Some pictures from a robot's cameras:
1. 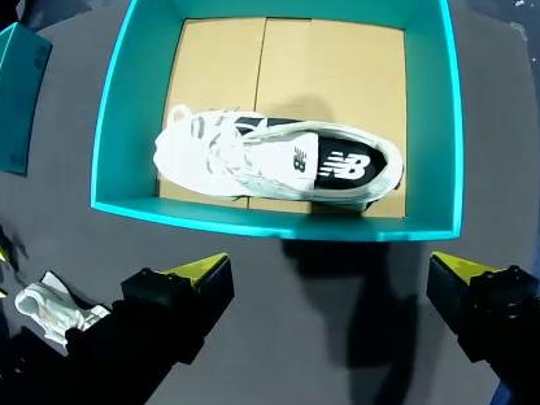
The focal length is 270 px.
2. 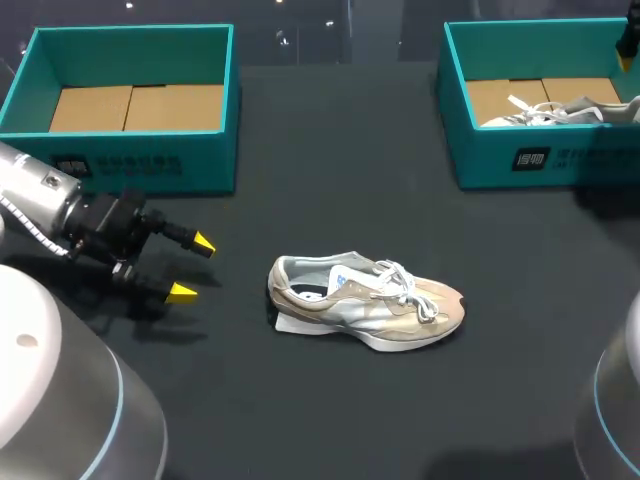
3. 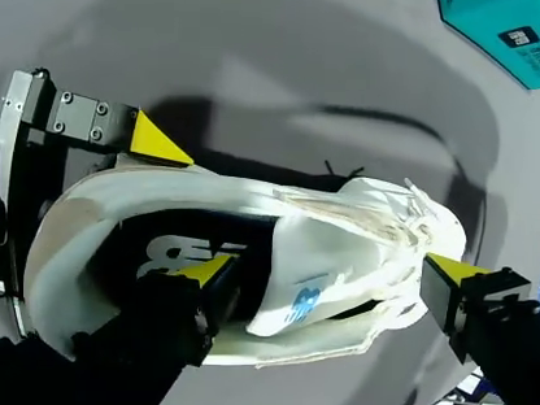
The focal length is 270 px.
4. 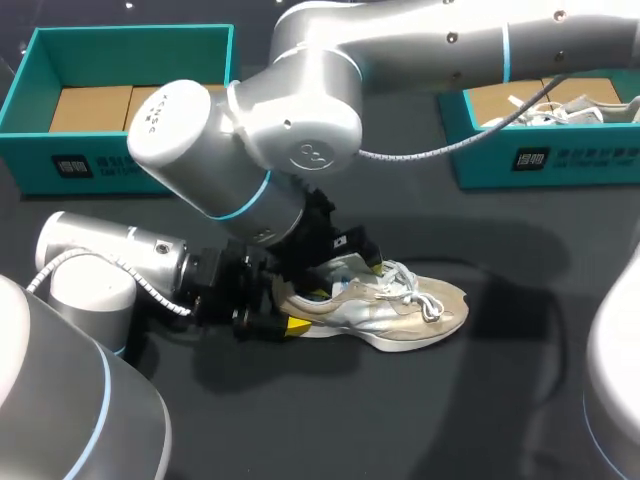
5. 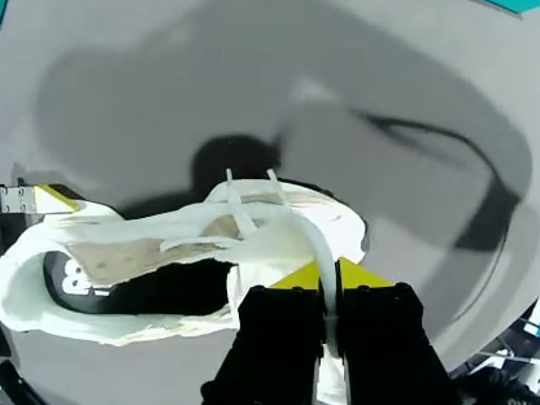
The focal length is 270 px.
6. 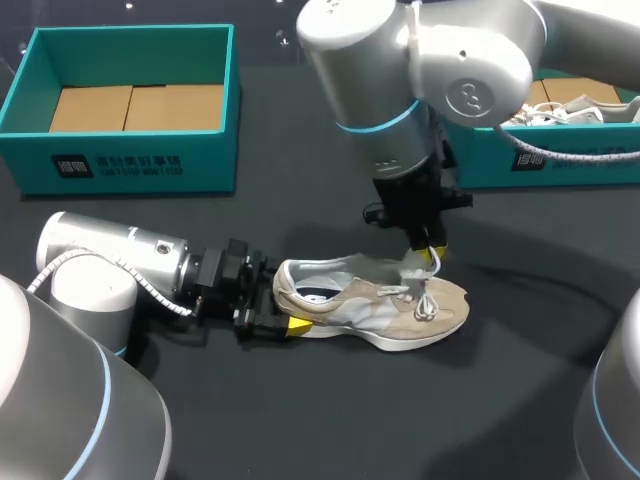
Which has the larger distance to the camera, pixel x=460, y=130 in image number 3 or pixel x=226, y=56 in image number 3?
pixel x=460, y=130 in image number 3

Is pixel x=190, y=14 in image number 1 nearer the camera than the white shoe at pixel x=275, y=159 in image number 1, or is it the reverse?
the white shoe at pixel x=275, y=159 in image number 1

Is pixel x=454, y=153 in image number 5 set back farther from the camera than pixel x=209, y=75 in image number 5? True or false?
true

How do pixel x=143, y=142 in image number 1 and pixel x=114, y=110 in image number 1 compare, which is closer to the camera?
pixel x=114, y=110 in image number 1

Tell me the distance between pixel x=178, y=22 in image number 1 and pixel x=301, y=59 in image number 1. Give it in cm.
21.6 cm

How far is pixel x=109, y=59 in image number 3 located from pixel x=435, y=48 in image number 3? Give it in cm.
32.0 cm

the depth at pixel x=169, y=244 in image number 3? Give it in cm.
13.2 cm

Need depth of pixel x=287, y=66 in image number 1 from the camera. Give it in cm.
34.9 cm

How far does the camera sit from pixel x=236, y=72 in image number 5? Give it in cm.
20.8 cm

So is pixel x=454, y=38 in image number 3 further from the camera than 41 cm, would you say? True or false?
false

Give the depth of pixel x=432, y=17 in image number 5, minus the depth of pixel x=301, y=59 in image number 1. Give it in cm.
-12.5 cm

